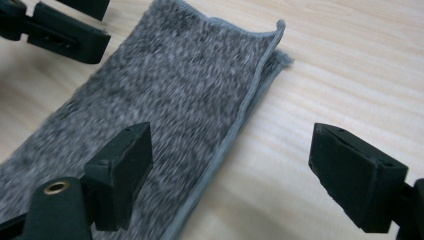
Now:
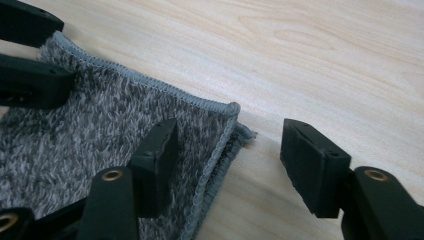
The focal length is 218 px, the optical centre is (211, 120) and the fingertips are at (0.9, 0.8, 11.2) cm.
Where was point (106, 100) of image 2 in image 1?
[191, 34]
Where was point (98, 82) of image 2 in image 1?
[186, 23]
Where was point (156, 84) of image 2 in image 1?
[227, 24]
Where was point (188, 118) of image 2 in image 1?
[247, 45]
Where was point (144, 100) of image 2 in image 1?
[218, 33]
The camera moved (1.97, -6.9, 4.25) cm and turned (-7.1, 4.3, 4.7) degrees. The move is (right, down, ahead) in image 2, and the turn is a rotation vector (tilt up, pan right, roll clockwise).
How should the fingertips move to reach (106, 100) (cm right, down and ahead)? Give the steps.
Same point in image 1: (191, 34)
Lens distortion: small
Corrected for the turn = (191, 34) rotated by (7.1, -4.3, -4.7) degrees = (164, 3)
Parallax in y = 3 - 100 = -97 px
Pixels from centre = 3 - 120 = -117 px
Depth = (focal length × move down - pixels from centre × move ahead) / parallax = (218 × (-6.9) - (-117) × 4.25) / (-97) = (-1504.2 - (-497.25)) / (-97) = -1006.95 / (-97) = 10.4 cm
Right of the camera = (x - centre x) × depth / focal length = (106 - 211) × 10.4 / 218 = -5.0 cm
Down from the camera = (y - centre y) × depth / focal length = (100 - 120) × 10.4 / 218 = -1.0 cm
Offset = (right, down, depth) - fingertips = (-5.0, -1.0, 10.4) - (0.9, 0.8, 11.2) = (-5.9, -1.8, -0.8) cm
If I closed now, would that point be between the fingertips? no
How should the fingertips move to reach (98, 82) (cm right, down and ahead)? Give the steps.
Same point in image 1: (186, 23)
Lens distortion: small
Corrected for the turn = (186, 23) rotated by (7.1, -4.3, -4.7) degrees = (157, -10)
Parallax in y = -10 - 82 = -92 px
Pixels from centre = -10 - 120 = -130 px
Depth = (focal length × move down - pixels from centre × move ahead) / parallax = (218 × (-6.9) - (-130) × 4.25) / (-92) = (-1504.2 - (-552.5)) / (-92) = -951.7 / (-92) = 10.3 cm
Right of the camera = (x - centre x) × depth / focal length = (98 - 211) × 10.3 / 218 = -5.3 cm
Down from the camera = (y - centre y) × depth / focal length = (82 - 120) × 10.3 / 218 = -1.8 cm
Offset = (right, down, depth) - fingertips = (-5.3, -1.8, 10.3) - (0.9, 0.8, 11.2) = (-6.2, -2.6, -0.9) cm
If I closed now, would that point be between the fingertips? no
